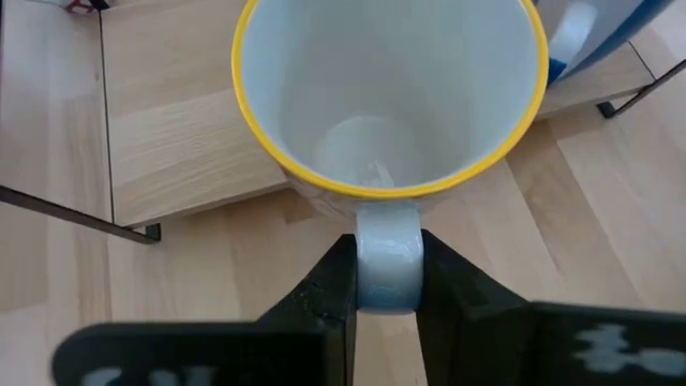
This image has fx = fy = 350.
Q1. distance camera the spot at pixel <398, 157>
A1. 13.4 cm

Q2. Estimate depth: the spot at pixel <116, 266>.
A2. 26.4 cm

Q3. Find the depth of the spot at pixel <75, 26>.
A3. 35.8 cm

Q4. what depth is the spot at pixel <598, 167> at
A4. 27.6 cm

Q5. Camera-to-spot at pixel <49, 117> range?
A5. 32.0 cm

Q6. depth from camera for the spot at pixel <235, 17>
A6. 28.3 cm

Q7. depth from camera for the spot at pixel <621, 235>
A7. 25.6 cm

